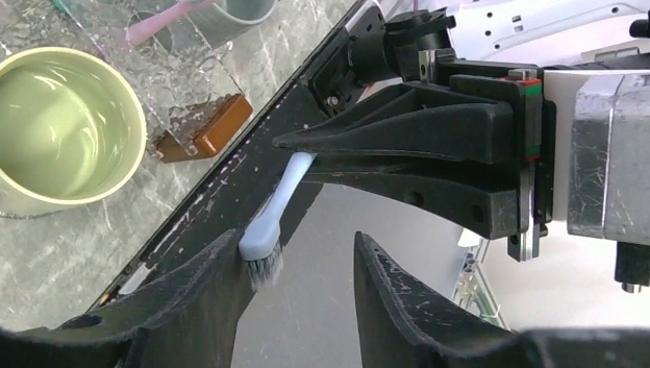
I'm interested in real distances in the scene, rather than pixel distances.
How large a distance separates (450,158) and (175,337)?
5.39 inches

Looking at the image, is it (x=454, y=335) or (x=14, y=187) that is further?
(x=14, y=187)

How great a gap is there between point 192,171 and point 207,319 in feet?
1.107

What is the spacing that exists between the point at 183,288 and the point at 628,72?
12.9cm

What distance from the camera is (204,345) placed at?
0.306 ft

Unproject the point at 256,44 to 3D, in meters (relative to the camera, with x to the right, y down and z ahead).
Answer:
(-0.073, -0.149, 0.481)

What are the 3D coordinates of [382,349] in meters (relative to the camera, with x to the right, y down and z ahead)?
(0.011, 0.030, 0.082)

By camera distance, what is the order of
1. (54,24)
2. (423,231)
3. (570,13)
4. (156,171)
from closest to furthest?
(54,24), (156,171), (570,13), (423,231)

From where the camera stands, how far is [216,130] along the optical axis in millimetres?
343

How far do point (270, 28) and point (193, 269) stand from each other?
0.438 meters

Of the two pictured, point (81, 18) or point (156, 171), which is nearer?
point (81, 18)

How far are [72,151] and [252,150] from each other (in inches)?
7.13

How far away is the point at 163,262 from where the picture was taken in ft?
1.282

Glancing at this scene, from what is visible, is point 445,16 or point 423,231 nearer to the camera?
point 445,16

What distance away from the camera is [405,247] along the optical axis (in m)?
0.696

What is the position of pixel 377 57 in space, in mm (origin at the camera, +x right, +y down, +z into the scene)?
(64, -154, 552)

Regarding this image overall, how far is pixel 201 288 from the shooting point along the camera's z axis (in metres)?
0.093

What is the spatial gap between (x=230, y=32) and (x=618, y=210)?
0.322m

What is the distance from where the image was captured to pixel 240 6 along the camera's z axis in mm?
412

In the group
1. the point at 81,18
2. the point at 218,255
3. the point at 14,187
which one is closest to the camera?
the point at 218,255

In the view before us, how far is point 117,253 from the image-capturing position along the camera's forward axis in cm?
36.1

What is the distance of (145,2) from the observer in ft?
1.044

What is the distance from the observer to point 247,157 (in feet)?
1.530
